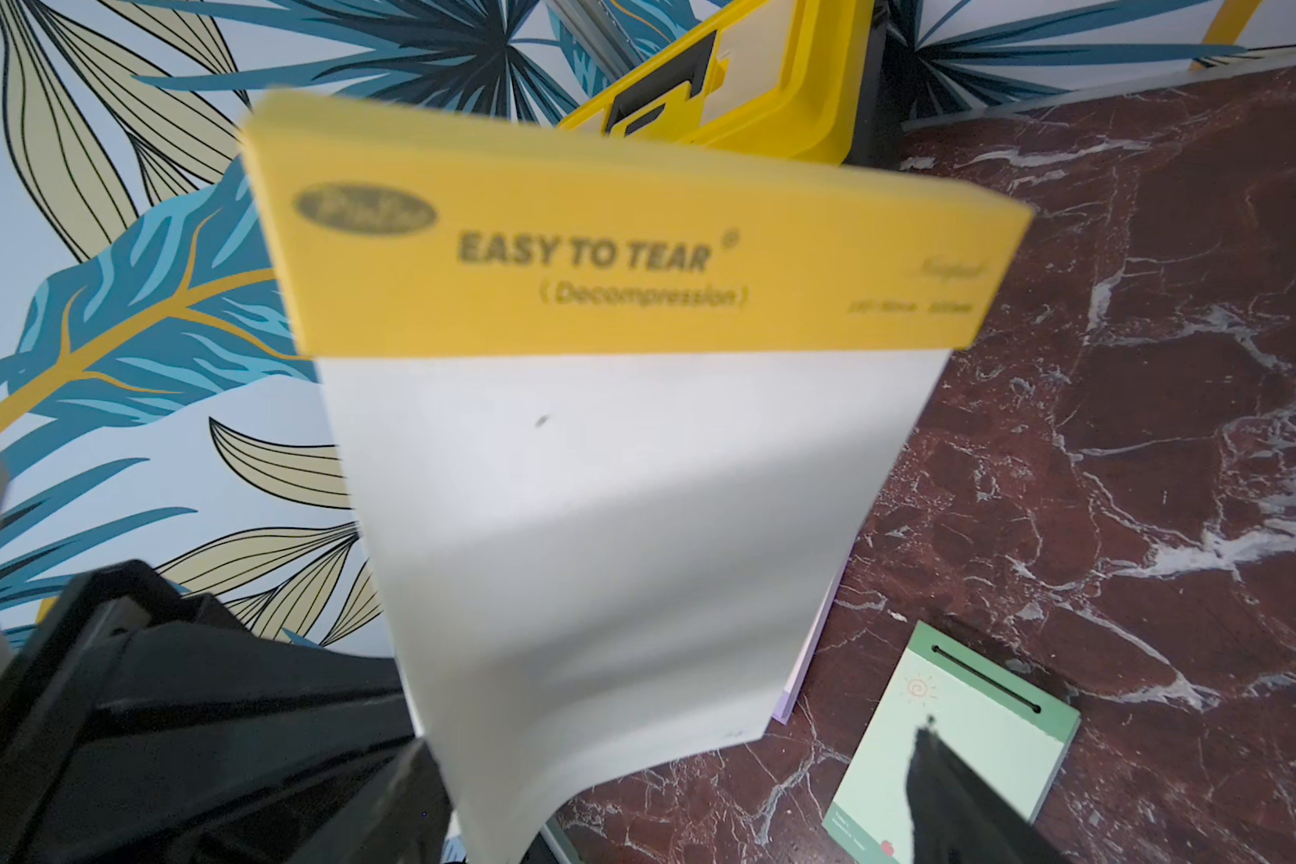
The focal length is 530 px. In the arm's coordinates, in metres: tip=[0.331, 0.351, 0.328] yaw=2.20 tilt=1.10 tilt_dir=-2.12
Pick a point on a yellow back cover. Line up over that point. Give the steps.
Yellow back cover: pixel (463, 236)
Going straight down, the gripper lands at: (991, 773)
Error right in the picture ≈ 0.026 m (measured in the arm's xy plane; from this camera angle, the point appears left of the landing spot)
Error up in the picture ≈ 0.042 m
Picture right, in the arm's axes = (cos(yaw), sin(yaw)) = (cos(2.20), sin(2.20)) = (-0.589, 0.808)
Picture up, in the arm's axes = (-sin(yaw), cos(yaw)) = (-0.808, -0.589)
Move = error right × picture right + error up × picture up = 0.026 × (-0.589, 0.808) + 0.042 × (-0.808, -0.589) = (-0.049, -0.004) m
New position = tip + move = (0.331, 0.351) + (-0.049, -0.004) = (0.282, 0.347) m
Distance to move = √((-0.049)² + (-0.004)²) = 0.049 m
Already lined up (within 0.02 m)? 0.049 ≥ 0.02, so no
